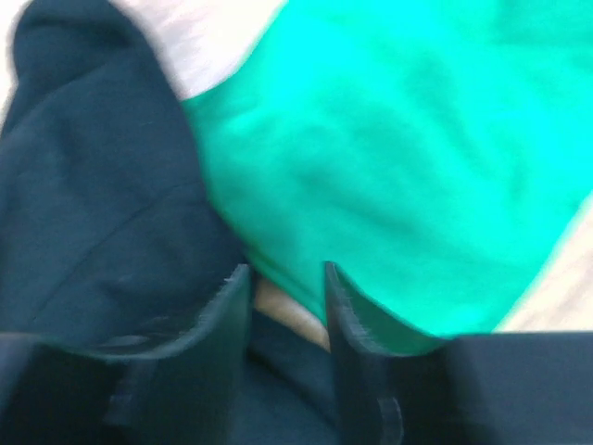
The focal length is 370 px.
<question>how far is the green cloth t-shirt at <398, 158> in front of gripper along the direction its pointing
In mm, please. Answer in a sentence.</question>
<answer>Depth-wise, along the approach, the green cloth t-shirt at <398, 158> lies in front of the fingers by 57 mm.</answer>
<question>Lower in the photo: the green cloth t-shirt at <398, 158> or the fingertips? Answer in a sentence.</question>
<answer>The fingertips are lower in the photo.</answer>
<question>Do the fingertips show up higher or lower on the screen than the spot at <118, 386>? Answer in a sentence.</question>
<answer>The fingertips are higher in the picture.</answer>
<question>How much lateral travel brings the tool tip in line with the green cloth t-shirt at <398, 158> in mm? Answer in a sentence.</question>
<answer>To be in line with the green cloth t-shirt at <398, 158>, the fingertips should slide 54 mm right.</answer>
